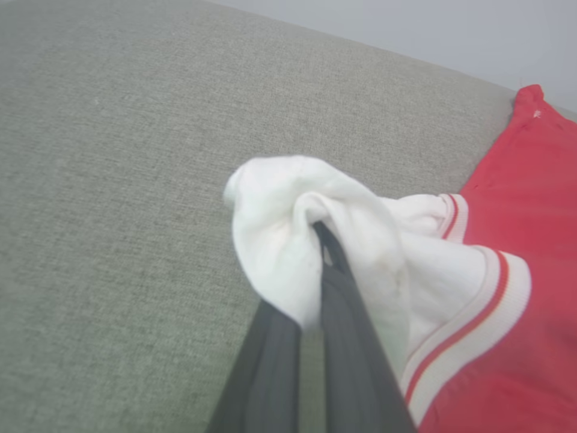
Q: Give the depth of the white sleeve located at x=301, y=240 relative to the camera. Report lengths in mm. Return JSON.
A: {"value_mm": 76}
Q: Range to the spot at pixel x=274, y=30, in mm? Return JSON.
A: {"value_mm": 308}
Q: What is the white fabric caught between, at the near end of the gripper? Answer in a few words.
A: The dark gripper fingers
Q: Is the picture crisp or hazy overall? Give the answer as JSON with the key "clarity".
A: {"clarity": "hazy"}
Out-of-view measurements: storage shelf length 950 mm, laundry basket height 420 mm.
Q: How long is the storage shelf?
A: The storage shelf is 950 mm long.
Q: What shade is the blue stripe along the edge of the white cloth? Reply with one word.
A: Red
